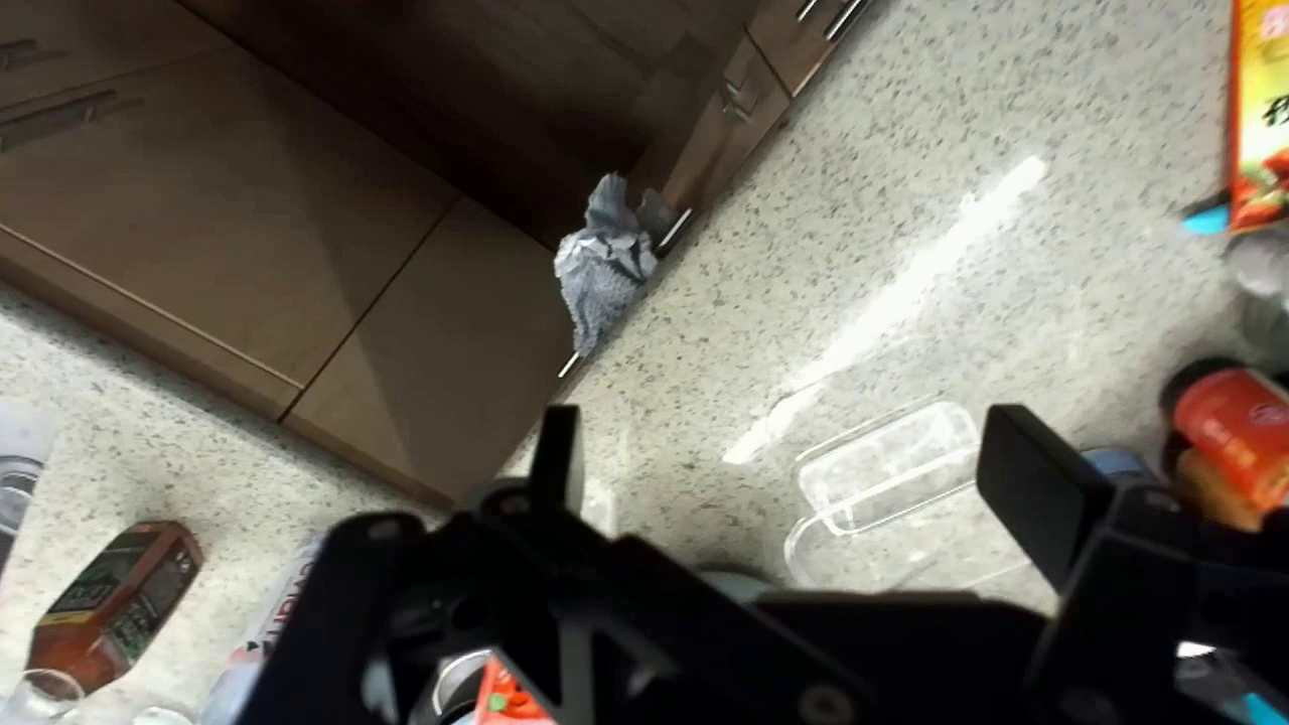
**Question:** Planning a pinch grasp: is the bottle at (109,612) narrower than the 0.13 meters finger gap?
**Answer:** yes

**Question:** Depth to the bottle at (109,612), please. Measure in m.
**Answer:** 0.555

